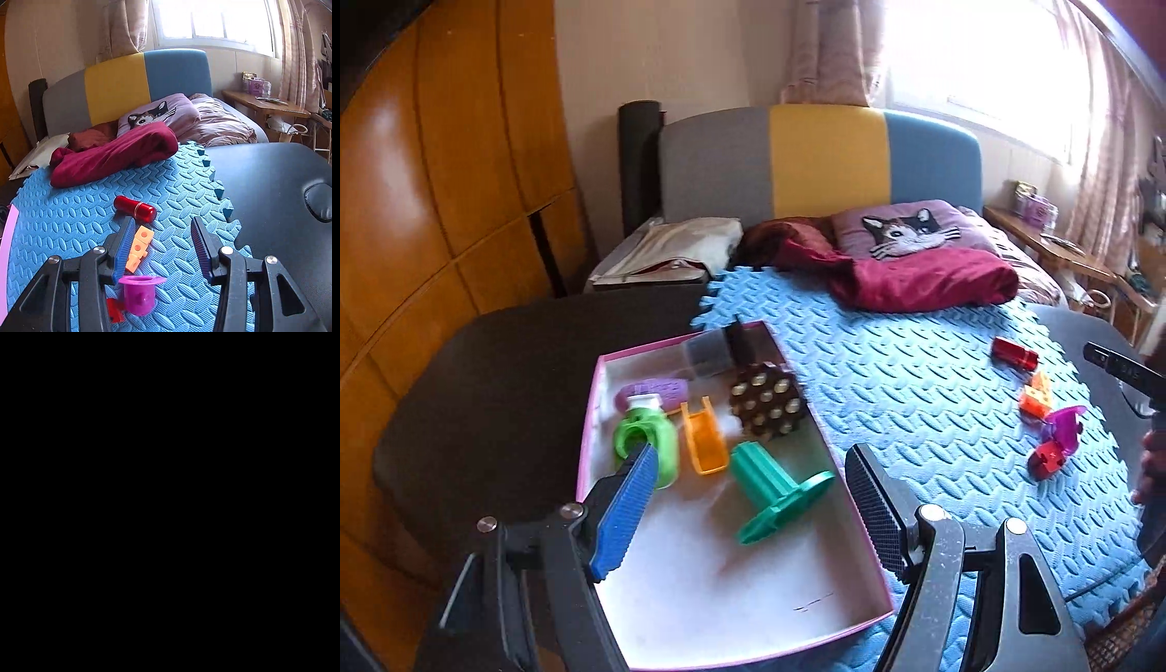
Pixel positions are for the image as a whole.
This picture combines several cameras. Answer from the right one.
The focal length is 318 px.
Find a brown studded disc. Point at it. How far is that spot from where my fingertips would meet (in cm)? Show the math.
Where the fingertips would meet: pixel (749, 443), depth ≈ 13.1 cm
Brown studded disc: pixel (766, 408), depth ≈ 24.5 cm
Forward = object depth − fingertip depth = 24.5 − 13.1 = 11.4 cm
Right of the fingertips ≈ 1.3 cm
Down from the fingertips ≈ 0.3 cm
Total distance = √(forward² + right² + down²) = √(11.4² + 1.3² + 0.3²) = 11.5 cm
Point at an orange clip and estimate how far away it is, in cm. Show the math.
Pixel: (704, 445)
Edge pixels: (685, 443), (720, 431)
Span in the image = √((720 − 685)² + (443 − 431)²) = 37 px
Physical span ≈ 2.9 cm
Depth = focal length × physical span ÷ span in the image = 318 × 2.9 ÷ 37 = 24.9 cm
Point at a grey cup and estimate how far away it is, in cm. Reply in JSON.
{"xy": [707, 354], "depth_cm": 29.8}
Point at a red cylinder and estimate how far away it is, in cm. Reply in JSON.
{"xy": [1014, 354], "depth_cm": 29.4}
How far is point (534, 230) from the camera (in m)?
0.91
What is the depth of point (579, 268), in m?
1.20
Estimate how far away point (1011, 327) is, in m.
0.36
